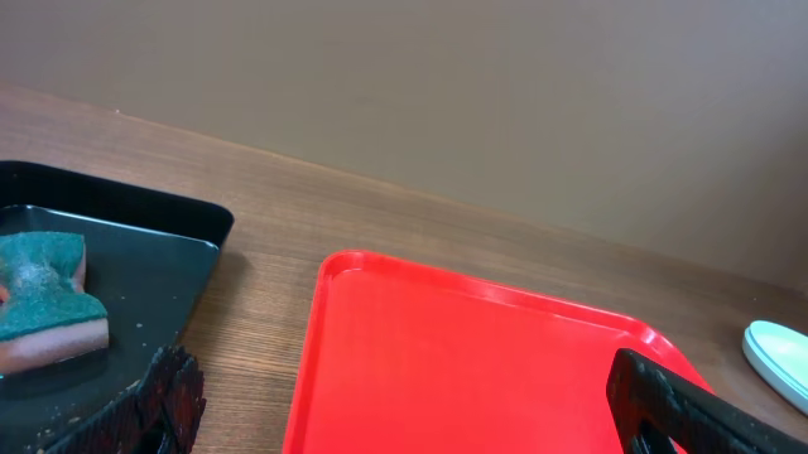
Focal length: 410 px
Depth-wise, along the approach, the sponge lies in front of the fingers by 11 centimeters.
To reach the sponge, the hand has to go left.
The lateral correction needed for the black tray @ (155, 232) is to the left.
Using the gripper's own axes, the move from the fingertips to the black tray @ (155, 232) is 22 centimeters left, 9 centimeters down and 25 centimeters forward.
